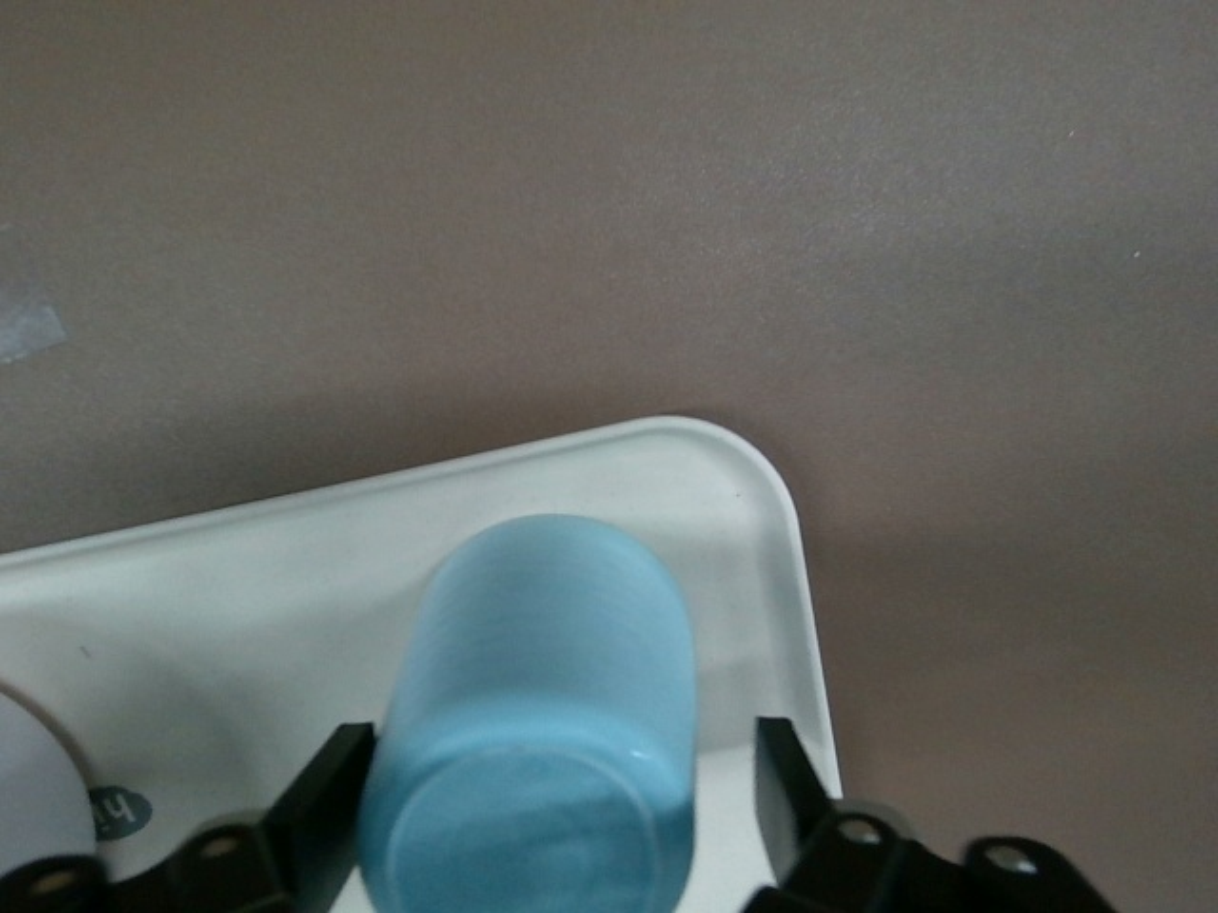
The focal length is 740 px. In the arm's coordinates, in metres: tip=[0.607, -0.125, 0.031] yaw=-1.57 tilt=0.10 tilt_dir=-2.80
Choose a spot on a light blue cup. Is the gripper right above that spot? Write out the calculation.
Light blue cup: pixel (530, 790)
Spot straight below the gripper: (568, 743)
Error right in the image ≈ -0.004 m
Error up in the image ≈ 0.019 m, after correcting for the viewing angle (in raw pixels, the point is below the landing spot)
Image right, in the arm's axes = (cos(yaw), sin(yaw)) = (cos(-1.57), sin(-1.57)) = (0.001, -1.000)
Image up, in the arm's axes = (-sin(yaw), cos(yaw)) = (1.000, 0.001)
Move = error right × image right + error up × image up = -0.004 × (0.001, -1.000) + 0.019 × (1.000, 0.001) = (0.019, 0.004) m
New position = tip + move = (0.607, -0.125) + (0.019, 0.004) = (0.626, -0.121) m
Distance to move = √(0.019² + 0.004²) = 0.019 m
Lined up (within 0.02 m)? 0.019 < 0.02, so yes
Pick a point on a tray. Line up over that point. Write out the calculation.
Tray: pixel (196, 651)
Spot straight below the gripper: (568, 743)
Error right in the image ≈ -0.099 m
Error up in the image ≈ 0.008 m
Image right, in the arm's axes = (cos(yaw), sin(yaw)) = (cos(-1.57), sin(-1.57)) = (0.001, -1.000)
Image up, in the arm's axes = (-sin(yaw), cos(yaw)) = (1.000, 0.001)
Move = error right × image right + error up × image up = -0.099 × (0.001, -1.000) + 0.008 × (1.000, 0.001) = (0.008, 0.099) m
New position = tip + move = (0.607, -0.125) + (0.008, 0.099) = (0.615, -0.026) m
Distance to move = √(0.008² + 0.099²) = 0.099 m
Lined up to begin with (within 0.02 m)? 0.099 ≥ 0.02, so no
